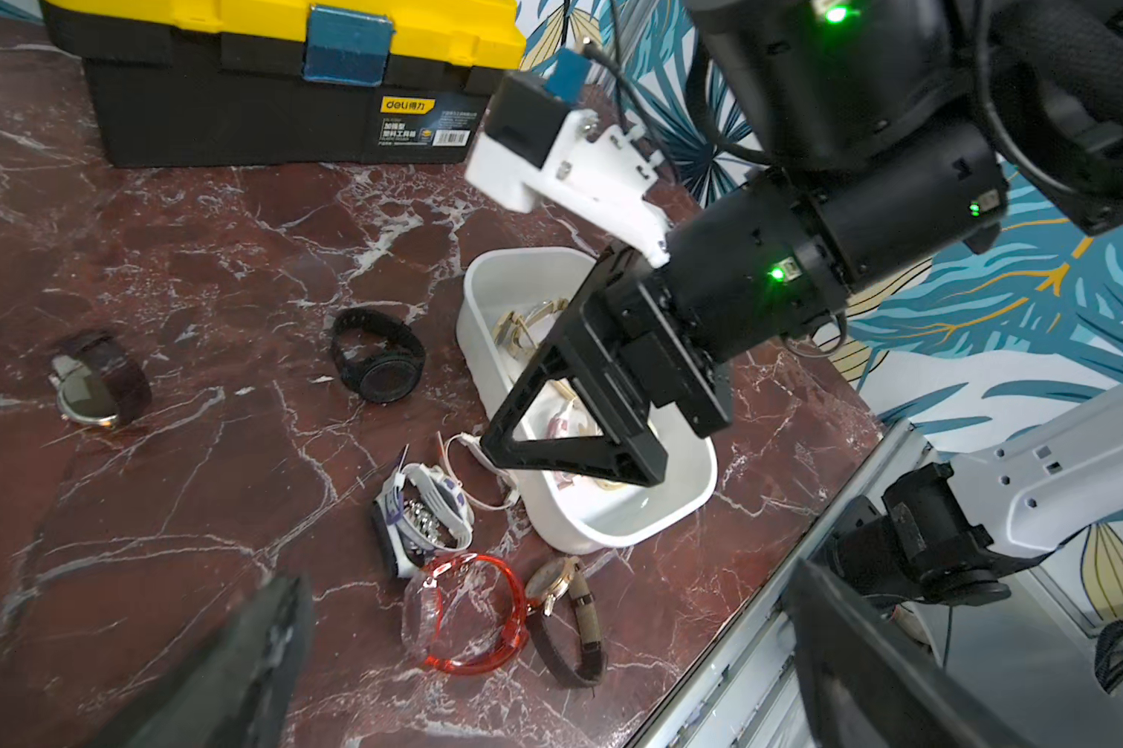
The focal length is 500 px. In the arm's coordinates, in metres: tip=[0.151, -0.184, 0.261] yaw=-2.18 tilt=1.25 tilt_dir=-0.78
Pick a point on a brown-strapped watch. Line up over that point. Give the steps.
Brown-strapped watch: pixel (557, 583)
Spot straight below the gripper: (332, 719)
Error right in the image ≈ 0.117 m
Error up in the image ≈ 0.067 m
Image right, in the arm's axes = (cos(yaw), sin(yaw)) = (cos(-2.18), sin(-2.18)) = (-0.572, -0.820)
Image up, in the arm's axes = (-sin(yaw), cos(yaw)) = (0.820, -0.572)
Move = error right * image right + error up * image up = 0.117 * (-0.572, -0.820) + 0.067 * (0.820, -0.572) = (-0.012, -0.134) m
Target = tip + move = (0.151, -0.184) + (-0.012, -0.134) = (0.139, -0.318) m
Length of the move = sqrt((-0.012)^2 + (-0.134)^2) = 0.135 m
Lined up before moving (within 0.02 m)? 0.135 >= 0.02, so no
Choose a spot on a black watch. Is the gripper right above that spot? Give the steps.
Black watch: pixel (383, 376)
Spot straight below the gripper: (332, 719)
Error right in the image ≈ -0.019 m, after correcting for the viewing angle (in raw pixels, the point is right of the landing spot)
Error up in the image ≈ 0.183 m
Image right, in the arm's axes = (cos(yaw), sin(yaw)) = (cos(-2.18), sin(-2.18)) = (-0.572, -0.820)
Image up, in the arm's axes = (-sin(yaw), cos(yaw)) = (0.820, -0.572)
Move = error right * image right + error up * image up = -0.019 * (-0.572, -0.820) + 0.183 * (0.820, -0.572) = (0.161, -0.089) m
Target = tip + move = (0.151, -0.184) + (0.161, -0.089) = (0.312, -0.273) m
Length of the move = sqrt(0.161^2 + (-0.089)^2) = 0.184 m
Lined up (within 0.02 m)? 0.184 >= 0.02, so no
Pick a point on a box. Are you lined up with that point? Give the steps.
Box: pixel (279, 20)
Spot straight below the gripper: (332, 719)
Error right in the image ≈ -0.159 m
Error up in the image ≈ 0.361 m
Image right, in the arm's axes = (cos(yaw), sin(yaw)) = (cos(-2.18), sin(-2.18)) = (-0.572, -0.820)
Image up, in the arm's axes = (-sin(yaw), cos(yaw)) = (0.820, -0.572)
Move = error right * image right + error up * image up = -0.159 * (-0.572, -0.820) + 0.361 * (0.820, -0.572) = (0.387, -0.076) m
Target = tip + move = (0.151, -0.184) + (0.387, -0.076) = (0.538, -0.260) m
Length of the move = sqrt(0.387^2 + (-0.076)^2) = 0.394 m
Lined up (within 0.02 m)? 0.394 >= 0.02, so no
